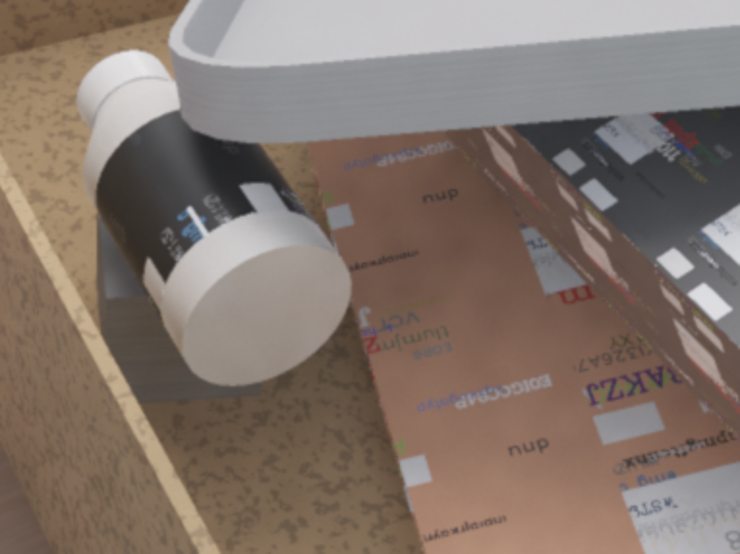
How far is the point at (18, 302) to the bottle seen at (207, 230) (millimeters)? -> about 55 mm
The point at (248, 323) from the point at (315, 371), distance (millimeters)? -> about 95 mm
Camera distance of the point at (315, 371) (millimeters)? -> about 635 mm
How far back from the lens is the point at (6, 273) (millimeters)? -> about 536 mm
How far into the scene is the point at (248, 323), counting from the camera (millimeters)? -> about 543 mm
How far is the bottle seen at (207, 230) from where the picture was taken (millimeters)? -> about 535 mm
